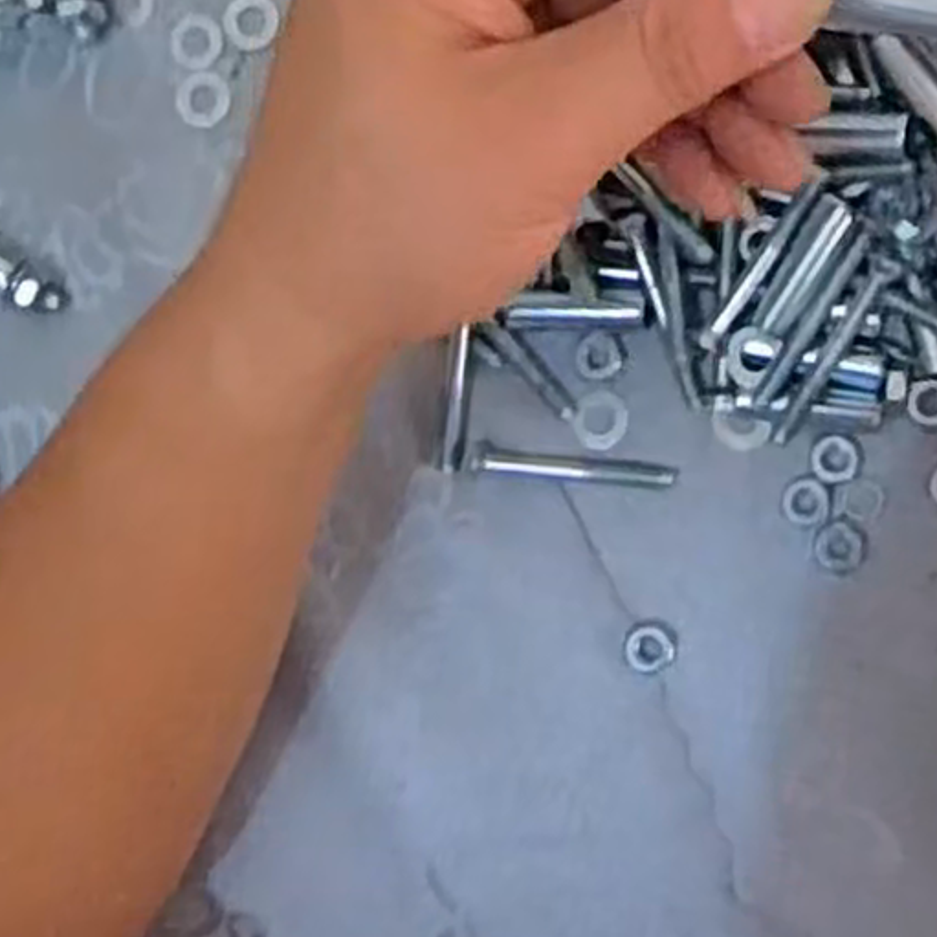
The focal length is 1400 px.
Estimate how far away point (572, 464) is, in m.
0.383
